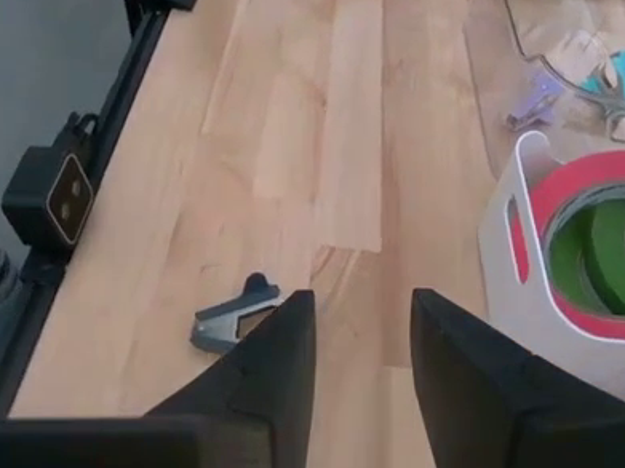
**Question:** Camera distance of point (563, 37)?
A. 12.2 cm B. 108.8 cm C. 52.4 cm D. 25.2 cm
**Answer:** C

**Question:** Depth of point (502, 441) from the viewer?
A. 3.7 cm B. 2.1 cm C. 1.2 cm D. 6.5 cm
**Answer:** D

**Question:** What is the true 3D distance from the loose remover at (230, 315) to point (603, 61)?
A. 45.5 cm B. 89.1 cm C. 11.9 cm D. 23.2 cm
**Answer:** A

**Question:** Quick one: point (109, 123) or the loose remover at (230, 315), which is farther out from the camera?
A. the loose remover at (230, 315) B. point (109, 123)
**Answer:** B

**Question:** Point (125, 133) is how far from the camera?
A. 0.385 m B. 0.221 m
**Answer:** A

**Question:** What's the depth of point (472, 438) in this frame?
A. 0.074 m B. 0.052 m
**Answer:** A

